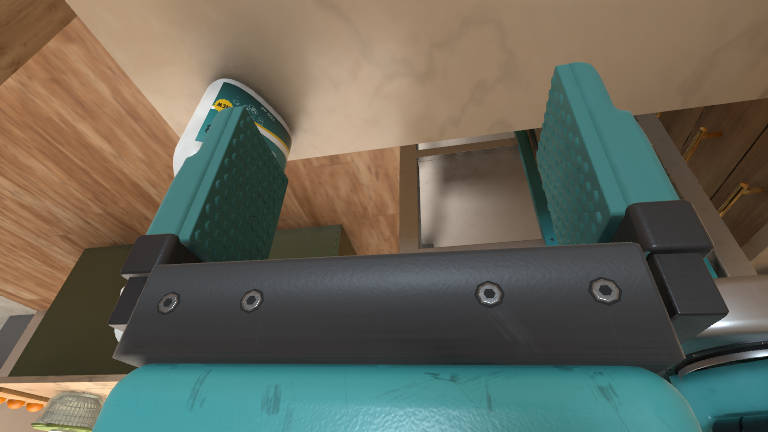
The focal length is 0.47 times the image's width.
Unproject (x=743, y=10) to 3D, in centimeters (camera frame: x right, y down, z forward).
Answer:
(30.6, -17.5, 31.7)

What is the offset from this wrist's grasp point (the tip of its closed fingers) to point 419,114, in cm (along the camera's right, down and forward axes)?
(3.5, -8.5, 28.7)

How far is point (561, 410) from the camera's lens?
0.050 metres

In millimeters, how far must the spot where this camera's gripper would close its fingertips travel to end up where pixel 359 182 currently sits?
1752

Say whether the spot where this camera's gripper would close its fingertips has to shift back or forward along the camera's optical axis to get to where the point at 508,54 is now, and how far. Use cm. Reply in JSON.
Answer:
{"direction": "forward", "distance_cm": 22.7}

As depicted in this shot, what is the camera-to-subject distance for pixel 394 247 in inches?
92.52

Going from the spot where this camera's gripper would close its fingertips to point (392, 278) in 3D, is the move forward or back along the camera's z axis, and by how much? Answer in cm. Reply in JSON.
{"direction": "back", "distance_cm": 6.1}

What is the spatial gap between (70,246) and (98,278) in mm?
409

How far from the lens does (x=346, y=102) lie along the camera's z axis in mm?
405

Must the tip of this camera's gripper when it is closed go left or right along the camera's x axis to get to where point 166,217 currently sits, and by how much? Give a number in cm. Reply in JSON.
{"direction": "left", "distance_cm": 6.1}

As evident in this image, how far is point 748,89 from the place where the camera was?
37.6 centimetres

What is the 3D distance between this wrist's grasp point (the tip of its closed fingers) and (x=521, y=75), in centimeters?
30.0

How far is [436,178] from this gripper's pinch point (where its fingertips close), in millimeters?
756

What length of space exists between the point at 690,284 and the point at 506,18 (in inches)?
12.93

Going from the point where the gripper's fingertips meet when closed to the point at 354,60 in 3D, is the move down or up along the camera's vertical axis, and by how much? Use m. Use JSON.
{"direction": "up", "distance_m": 0.124}

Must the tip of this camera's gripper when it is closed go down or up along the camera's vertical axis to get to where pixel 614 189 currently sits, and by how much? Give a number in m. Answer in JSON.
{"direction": "down", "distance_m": 0.023}

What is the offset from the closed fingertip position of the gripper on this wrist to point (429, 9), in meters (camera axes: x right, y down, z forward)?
(0.035, -0.152, 0.197)

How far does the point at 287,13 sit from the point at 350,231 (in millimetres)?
1914

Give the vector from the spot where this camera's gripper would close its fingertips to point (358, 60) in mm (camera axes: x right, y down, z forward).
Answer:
(-30, -124, 237)

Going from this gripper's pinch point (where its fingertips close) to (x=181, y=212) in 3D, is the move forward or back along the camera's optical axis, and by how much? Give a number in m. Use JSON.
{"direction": "back", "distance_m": 0.032}
